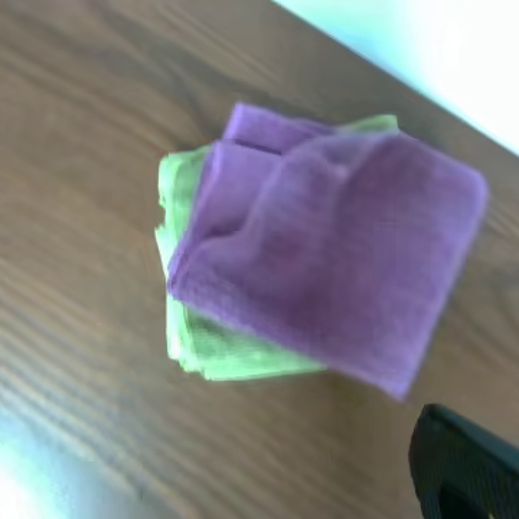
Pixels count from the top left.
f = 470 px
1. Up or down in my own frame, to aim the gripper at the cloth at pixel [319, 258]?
down
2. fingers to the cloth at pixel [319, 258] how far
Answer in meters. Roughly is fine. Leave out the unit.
0.16
